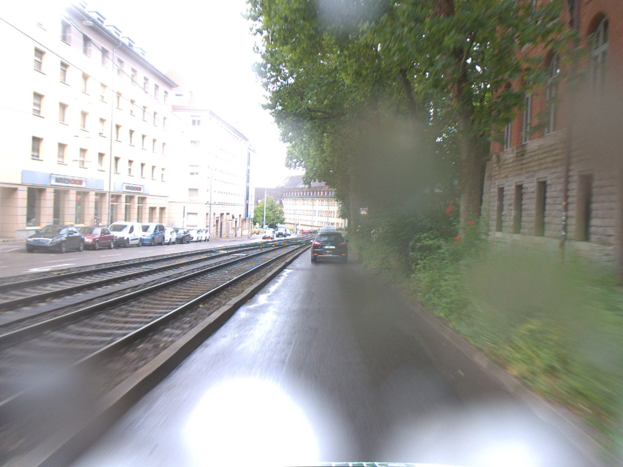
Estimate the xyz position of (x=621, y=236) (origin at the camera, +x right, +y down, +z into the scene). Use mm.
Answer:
(7968, 65, 15892)

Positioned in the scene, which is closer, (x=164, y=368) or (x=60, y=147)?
(x=164, y=368)

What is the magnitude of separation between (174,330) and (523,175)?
17.8 meters

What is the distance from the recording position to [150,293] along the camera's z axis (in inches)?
591

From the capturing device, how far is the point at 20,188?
39.9 m

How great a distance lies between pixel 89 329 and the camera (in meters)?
10.4

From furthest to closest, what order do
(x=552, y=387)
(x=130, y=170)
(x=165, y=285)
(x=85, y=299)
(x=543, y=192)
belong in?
(x=130, y=170), (x=543, y=192), (x=165, y=285), (x=85, y=299), (x=552, y=387)

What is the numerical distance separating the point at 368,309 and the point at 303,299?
2524 millimetres

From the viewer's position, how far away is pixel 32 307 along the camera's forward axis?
1253cm

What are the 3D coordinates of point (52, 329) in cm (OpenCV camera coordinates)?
(-387, 137, 955)

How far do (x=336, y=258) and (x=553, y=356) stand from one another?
24.9m

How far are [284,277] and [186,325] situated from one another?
1026cm

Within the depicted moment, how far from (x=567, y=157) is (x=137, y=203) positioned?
5013cm

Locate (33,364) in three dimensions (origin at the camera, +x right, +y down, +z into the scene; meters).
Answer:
(-3.40, 1.52, 7.83)

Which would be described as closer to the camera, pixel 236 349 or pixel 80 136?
pixel 236 349

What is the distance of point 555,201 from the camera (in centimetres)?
2052

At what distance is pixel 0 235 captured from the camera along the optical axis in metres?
40.3

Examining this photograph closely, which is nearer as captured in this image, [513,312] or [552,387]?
[552,387]

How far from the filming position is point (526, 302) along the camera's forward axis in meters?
6.96

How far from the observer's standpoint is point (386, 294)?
15.7m

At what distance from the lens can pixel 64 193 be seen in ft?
155

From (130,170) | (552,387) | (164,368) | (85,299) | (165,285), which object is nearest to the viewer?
(552,387)

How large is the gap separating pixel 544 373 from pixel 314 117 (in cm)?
2852
